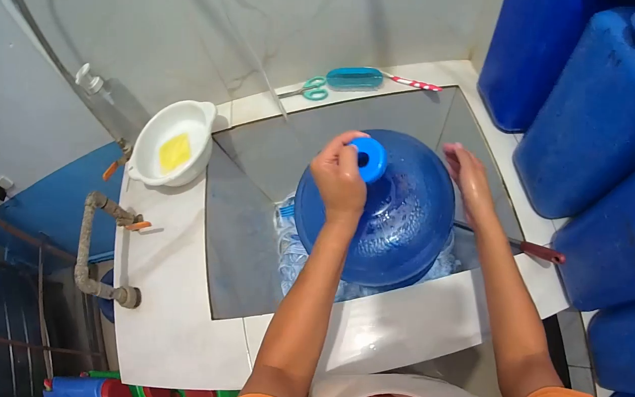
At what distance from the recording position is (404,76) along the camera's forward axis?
64.4cm

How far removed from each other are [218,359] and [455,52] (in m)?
0.828

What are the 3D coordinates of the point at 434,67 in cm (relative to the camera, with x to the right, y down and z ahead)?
(26.8, -31.5, 65.4)

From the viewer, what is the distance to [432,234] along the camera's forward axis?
0.429m

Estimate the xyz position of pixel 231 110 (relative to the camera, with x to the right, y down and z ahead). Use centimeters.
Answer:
(-20.9, -20.7, 70.4)

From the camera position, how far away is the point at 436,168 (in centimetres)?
46.0

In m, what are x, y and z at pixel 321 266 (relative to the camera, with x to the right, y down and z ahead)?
(0.003, 0.077, 0.347)

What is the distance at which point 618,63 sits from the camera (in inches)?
7.80

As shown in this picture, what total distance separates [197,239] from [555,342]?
77.8cm

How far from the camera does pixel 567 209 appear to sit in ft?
1.318

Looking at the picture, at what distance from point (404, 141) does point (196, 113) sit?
427 mm

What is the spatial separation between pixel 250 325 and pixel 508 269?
1.359ft

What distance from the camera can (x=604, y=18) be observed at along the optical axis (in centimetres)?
19.9

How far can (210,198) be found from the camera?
0.636 metres

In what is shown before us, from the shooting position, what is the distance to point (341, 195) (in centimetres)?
33.9

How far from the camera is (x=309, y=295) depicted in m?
0.337
